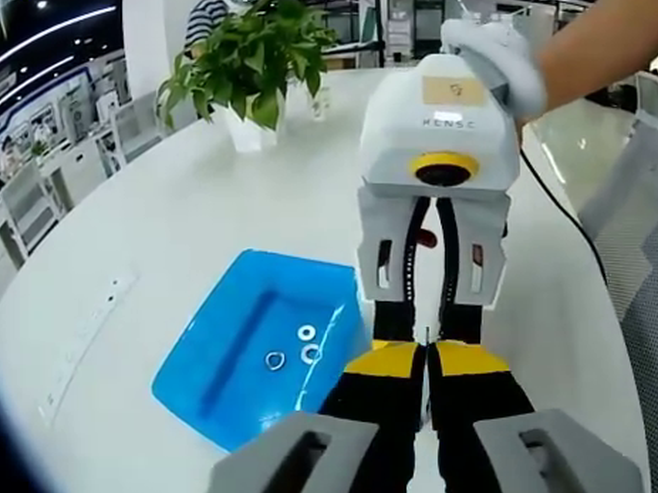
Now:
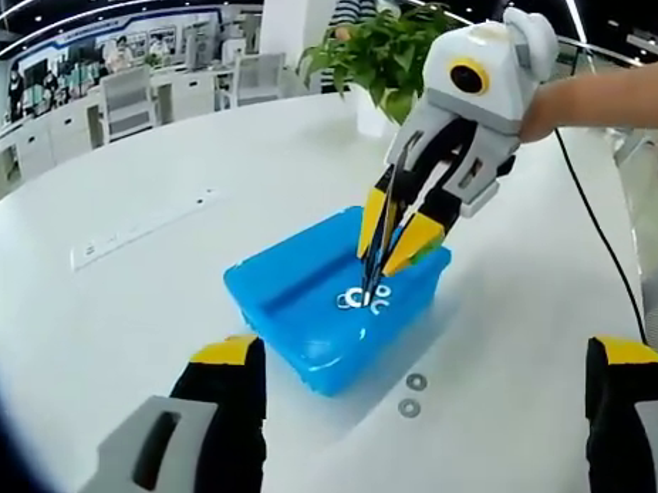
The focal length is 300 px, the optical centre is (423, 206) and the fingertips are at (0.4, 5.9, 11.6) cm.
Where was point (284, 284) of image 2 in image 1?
[214, 363]
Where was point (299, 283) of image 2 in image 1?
[224, 357]
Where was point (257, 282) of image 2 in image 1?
[186, 376]
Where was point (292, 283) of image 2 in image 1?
[220, 358]
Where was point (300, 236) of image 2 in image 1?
[211, 300]
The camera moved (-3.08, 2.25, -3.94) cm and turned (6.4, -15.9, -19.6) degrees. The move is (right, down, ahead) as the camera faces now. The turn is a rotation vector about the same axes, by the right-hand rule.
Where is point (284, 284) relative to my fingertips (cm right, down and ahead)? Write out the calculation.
Same point in image 1: (214, 363)
Lens distortion: too large to triangulate
Depth by eye ≈ 25.3 cm
Right of the camera ≈ -13.0 cm
Down from the camera ≈ 7.3 cm
Offset = (right, down, depth) − fingertips = (-13.0, 7.3, 25.3) − (0.4, 5.9, 11.6) = (-13.4, 1.4, 13.7) cm
Between the fingers? no
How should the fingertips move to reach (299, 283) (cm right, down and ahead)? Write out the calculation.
Same point in image 1: (224, 357)
Lens distortion: too large to triangulate
Depth by eye ≈ 26.5 cm
Right of the camera ≈ -12.0 cm
Down from the camera ≈ 7.4 cm
Offset = (right, down, depth) − fingertips = (-12.0, 7.4, 26.5) − (0.4, 5.9, 11.6) = (-12.4, 1.5, 14.9) cm
Between the fingers? no
